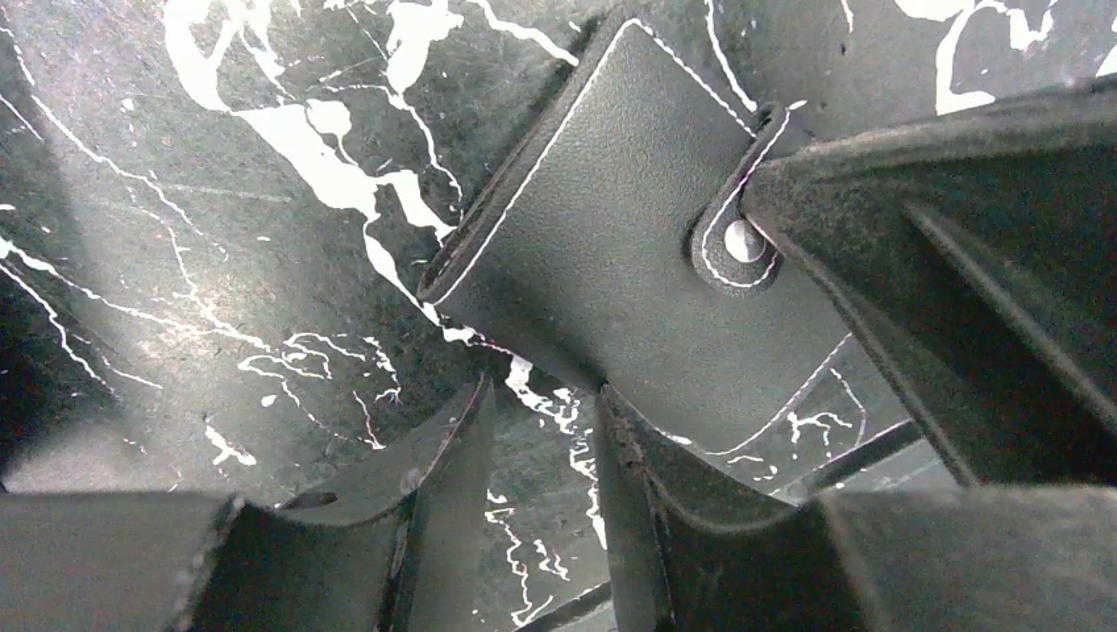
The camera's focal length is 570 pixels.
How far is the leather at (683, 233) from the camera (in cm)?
13.8
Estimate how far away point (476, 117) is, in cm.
12.2
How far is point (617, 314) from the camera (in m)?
0.14
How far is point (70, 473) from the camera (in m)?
0.14
